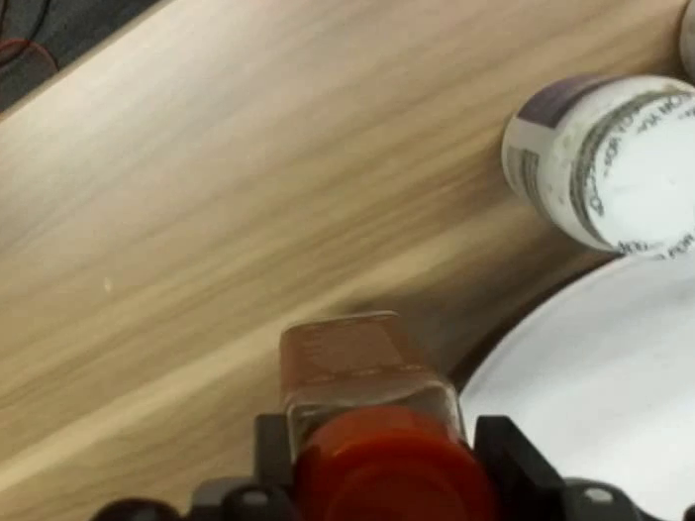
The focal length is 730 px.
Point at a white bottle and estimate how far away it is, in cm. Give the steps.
Position in the image: (630, 156)
Opposite edges: (617, 252), (642, 76)
Size in the image = √((642 − 617)² + (252 − 76)²) = 178 px
Physical size ≈ 4.6 cm
Distance = focal length × physical size ÷ size in the image = 730 × 4.6 ÷ 178 = 18.9 cm
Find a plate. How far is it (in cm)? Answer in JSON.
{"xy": [682, 379], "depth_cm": 27.8}
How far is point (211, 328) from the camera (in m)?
0.29
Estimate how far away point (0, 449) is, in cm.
32.5
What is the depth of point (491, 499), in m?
0.15
